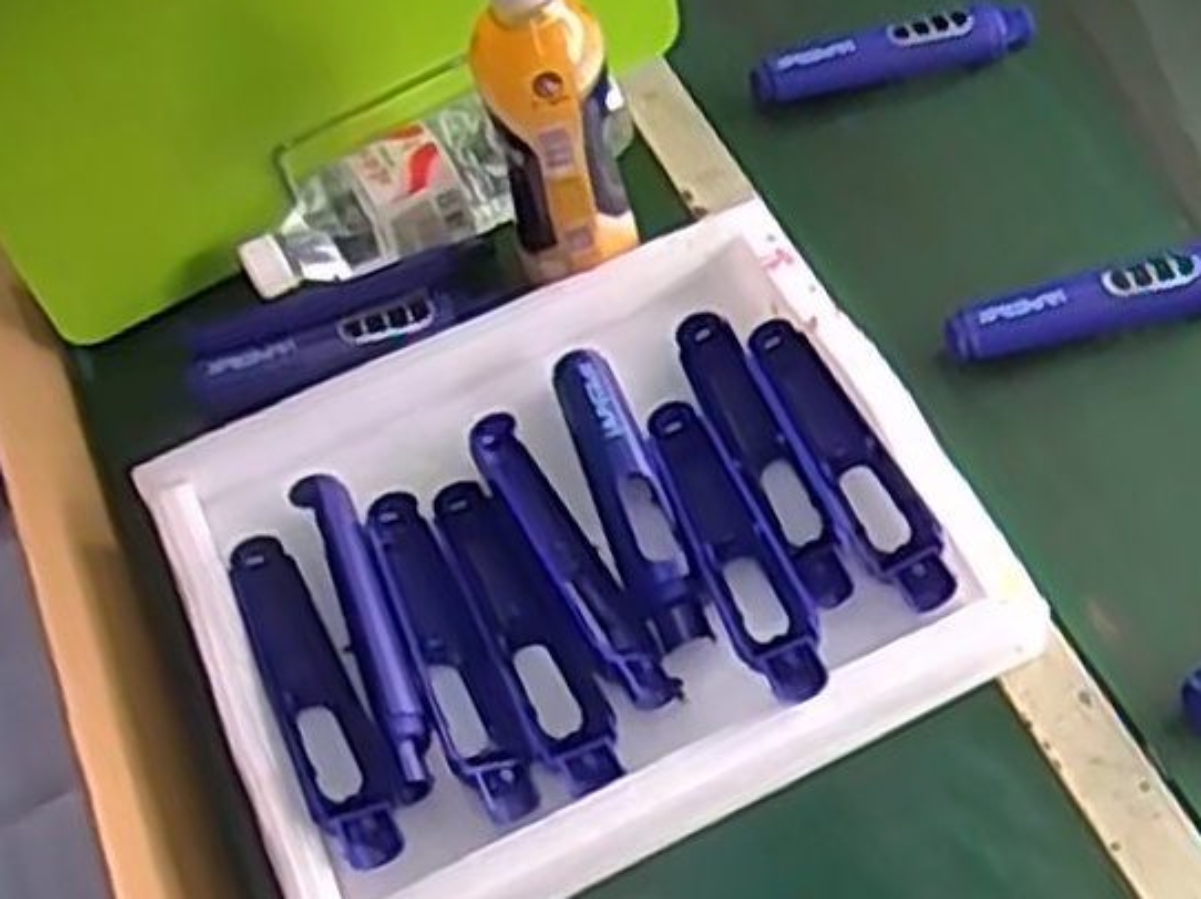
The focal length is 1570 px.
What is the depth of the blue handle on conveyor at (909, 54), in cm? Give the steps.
Edge pixels: (751, 87), (1033, 22)
Real size ≈ 16.8 cm
Size in pixels = √((1033 - 751)² + (87 - 22)²) = 289 px
Distance = focal length × real size / size in pixels = 1570 × 16.8 / 289 = 91.3 cm
